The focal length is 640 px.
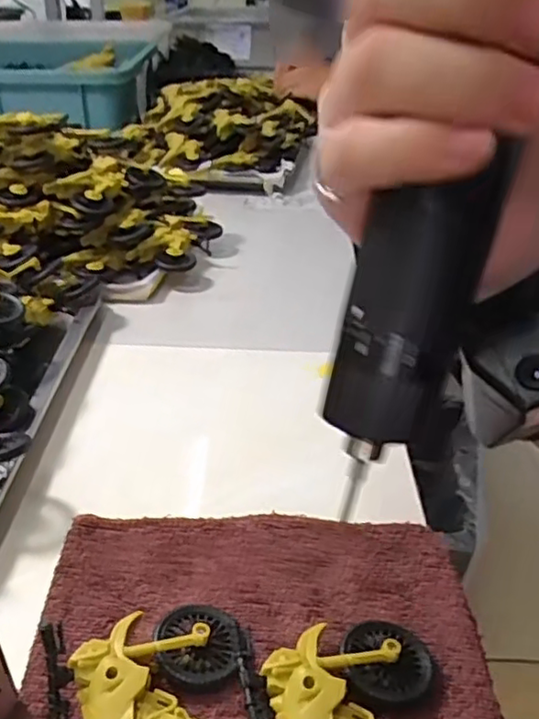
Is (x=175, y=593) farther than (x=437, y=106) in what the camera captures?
Yes

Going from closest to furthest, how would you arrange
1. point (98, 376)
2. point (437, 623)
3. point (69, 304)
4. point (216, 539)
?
point (437, 623), point (216, 539), point (98, 376), point (69, 304)

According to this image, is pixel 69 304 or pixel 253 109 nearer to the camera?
pixel 69 304

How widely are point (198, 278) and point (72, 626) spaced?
384 mm

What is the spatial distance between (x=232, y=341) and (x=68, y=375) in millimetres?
133

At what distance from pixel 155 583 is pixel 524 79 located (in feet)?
0.767

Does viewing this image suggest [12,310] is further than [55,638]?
Yes

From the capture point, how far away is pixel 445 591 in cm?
28.2

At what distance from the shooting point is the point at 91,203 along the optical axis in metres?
0.556

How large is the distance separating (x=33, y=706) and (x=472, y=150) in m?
0.236

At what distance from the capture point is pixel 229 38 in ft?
4.761

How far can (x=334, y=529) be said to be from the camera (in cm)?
31.2

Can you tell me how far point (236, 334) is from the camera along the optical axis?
51.5cm

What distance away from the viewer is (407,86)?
0.164 m

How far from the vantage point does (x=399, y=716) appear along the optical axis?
23.0 cm

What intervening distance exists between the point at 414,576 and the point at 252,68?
1.449m

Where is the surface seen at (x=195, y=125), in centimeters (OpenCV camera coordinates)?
(-9.3, -27.7, 83.5)

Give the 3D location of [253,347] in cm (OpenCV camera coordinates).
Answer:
(-1.3, -0.6, 49.9)

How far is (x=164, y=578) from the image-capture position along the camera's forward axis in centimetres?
28.7

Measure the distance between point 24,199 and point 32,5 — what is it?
1354 mm

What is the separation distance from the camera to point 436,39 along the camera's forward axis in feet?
0.523

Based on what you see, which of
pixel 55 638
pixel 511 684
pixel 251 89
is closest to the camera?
pixel 55 638

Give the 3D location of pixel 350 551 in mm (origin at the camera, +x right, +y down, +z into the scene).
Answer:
(39, 94, 299)
